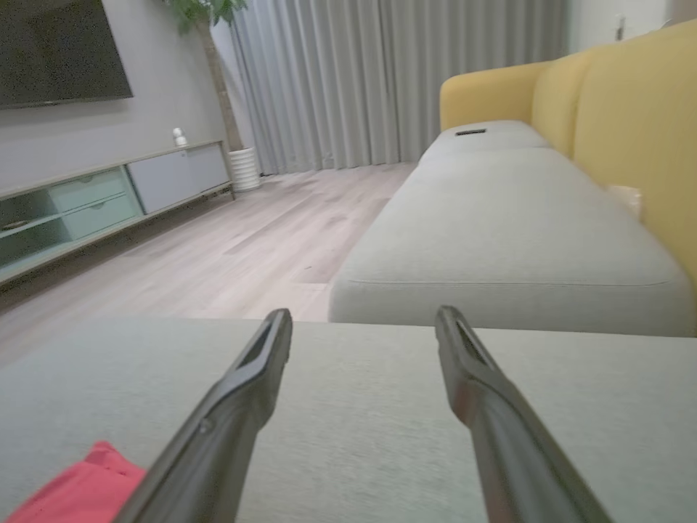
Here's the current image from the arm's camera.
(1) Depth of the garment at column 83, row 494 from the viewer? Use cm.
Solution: 19.4 cm
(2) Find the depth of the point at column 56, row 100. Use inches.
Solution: 82.6 in
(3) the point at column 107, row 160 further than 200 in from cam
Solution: no
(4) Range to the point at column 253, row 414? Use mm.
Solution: 80 mm
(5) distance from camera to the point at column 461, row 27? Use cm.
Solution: 311.5 cm
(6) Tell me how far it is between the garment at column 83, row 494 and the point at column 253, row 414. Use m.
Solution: 0.201 m
